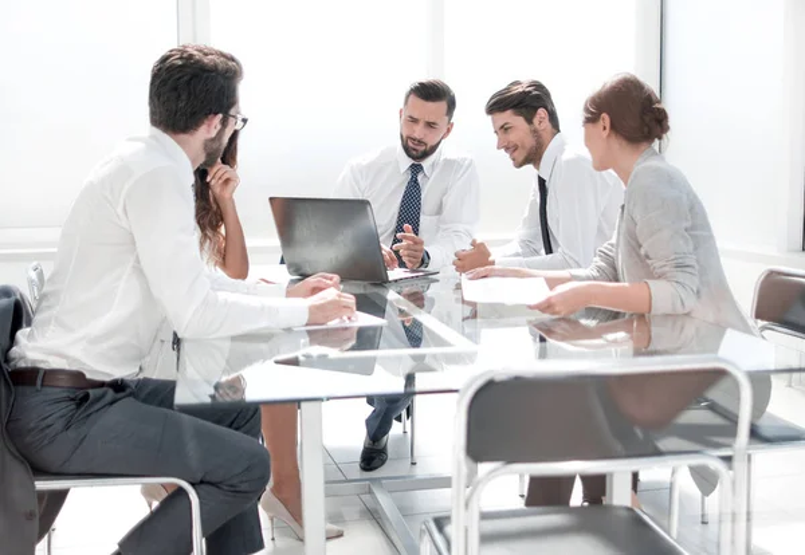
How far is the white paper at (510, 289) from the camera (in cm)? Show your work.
Opposite edges: (461, 289), (549, 291)
Actual size ~ 24.7 cm
Apparent size = sqrt((549 - 461)**2 + (291 - 289)**2) = 88 px
Focal length ~ 990 px
Distance = focal length * actual size / apparent size = 990 * 24.7 / 88 = 277.9 cm
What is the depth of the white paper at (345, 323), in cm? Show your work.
Opposite edges: (294, 328), (387, 322)
Actual size ~ 22.6 cm
Apparent size = sqrt((387 - 294)**2 + (328 - 322)**2) = 93 px
Distance = focal length * actual size / apparent size = 990 * 22.6 / 93 = 240.6 cm
